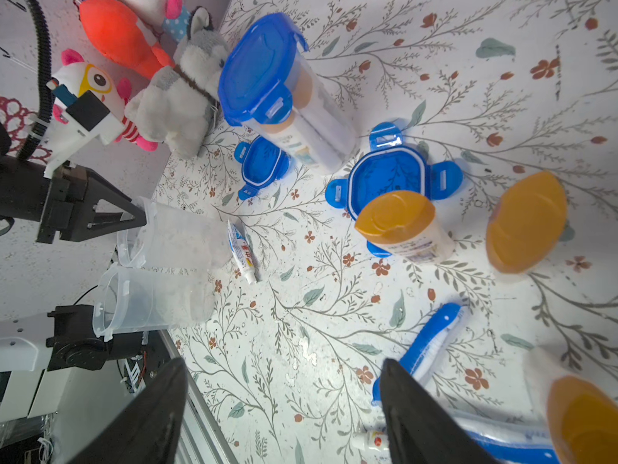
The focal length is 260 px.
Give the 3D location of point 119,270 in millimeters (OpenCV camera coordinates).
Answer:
(-237, 44, 299)

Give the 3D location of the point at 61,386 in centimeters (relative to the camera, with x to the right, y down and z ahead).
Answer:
(-71.8, 41.7, 68.5)

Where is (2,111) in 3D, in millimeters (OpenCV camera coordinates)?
(-590, -216, 435)

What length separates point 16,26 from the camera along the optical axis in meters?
0.40

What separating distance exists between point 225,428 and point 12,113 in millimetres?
664

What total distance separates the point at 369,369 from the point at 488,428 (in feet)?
0.29

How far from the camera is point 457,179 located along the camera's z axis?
242mm

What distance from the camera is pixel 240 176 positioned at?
42.8cm

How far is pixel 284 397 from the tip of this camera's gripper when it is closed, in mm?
241

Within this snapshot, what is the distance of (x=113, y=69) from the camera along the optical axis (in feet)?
1.67

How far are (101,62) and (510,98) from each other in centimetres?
70.2

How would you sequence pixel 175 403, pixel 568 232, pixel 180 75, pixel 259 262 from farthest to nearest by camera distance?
pixel 180 75 → pixel 259 262 → pixel 568 232 → pixel 175 403

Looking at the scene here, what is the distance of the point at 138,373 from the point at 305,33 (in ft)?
2.10

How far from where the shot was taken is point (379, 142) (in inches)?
11.32

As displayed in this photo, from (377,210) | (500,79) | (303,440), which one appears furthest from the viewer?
(303,440)

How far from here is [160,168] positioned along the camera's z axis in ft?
2.17

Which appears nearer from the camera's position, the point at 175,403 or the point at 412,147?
the point at 175,403

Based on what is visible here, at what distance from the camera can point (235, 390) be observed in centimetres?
33.9

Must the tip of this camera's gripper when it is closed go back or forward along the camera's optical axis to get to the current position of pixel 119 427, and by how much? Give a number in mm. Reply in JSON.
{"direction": "back", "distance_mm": 36}

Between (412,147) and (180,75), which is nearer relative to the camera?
(412,147)

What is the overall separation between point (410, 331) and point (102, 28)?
0.67 meters

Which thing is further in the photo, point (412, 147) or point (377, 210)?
point (412, 147)

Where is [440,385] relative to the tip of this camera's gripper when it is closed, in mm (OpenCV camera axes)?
(114, 67, 129)

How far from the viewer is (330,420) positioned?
26.6cm

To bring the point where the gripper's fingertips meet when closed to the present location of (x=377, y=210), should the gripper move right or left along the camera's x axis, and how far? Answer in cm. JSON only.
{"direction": "right", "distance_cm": 4.8}

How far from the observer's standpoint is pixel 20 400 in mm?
626

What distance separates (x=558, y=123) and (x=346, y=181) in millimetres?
174
